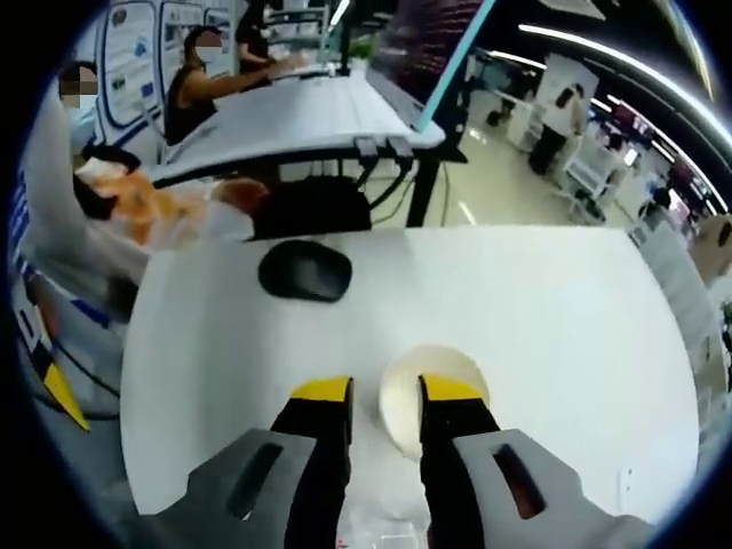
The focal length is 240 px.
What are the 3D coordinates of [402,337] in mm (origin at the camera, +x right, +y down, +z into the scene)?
(22, 66, 220)

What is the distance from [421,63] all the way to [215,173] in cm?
19.8

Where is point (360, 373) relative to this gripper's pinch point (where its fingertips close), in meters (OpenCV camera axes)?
(-0.027, 0.036, 0.066)

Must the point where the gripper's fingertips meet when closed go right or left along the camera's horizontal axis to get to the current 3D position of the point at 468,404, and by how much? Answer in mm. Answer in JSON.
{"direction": "right", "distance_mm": 23}

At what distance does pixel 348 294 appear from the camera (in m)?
0.243

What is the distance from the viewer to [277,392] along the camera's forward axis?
0.564 ft

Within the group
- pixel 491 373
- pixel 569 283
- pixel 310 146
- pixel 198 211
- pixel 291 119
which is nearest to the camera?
pixel 310 146

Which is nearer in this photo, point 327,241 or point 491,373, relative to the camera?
point 491,373

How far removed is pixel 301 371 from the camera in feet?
0.617

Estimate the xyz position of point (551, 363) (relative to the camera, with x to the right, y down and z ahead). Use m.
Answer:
(0.200, 0.111, 0.211)

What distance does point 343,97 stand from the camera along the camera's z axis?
0.233 m

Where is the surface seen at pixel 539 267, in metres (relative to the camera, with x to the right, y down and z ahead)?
(0.240, -0.001, 0.306)

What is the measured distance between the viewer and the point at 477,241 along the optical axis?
32.0 cm

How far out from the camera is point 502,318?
24.5cm

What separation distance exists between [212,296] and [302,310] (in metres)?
0.108

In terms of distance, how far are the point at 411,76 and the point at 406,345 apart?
0.255 m

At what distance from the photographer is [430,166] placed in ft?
1.164

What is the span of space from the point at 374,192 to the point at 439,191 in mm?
575

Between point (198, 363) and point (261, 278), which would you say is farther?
point (261, 278)

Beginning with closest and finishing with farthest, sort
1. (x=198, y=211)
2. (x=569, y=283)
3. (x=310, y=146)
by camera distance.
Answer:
(x=310, y=146)
(x=569, y=283)
(x=198, y=211)

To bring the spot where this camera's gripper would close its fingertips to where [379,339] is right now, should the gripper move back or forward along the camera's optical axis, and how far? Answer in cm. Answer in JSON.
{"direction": "forward", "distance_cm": 8.9}

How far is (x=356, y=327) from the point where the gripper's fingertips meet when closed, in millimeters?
99

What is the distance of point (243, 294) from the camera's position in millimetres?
225

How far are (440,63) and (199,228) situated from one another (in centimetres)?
55.2

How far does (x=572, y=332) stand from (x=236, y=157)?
16.32 inches

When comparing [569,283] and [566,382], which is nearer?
[566,382]

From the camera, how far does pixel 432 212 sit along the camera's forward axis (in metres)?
1.663
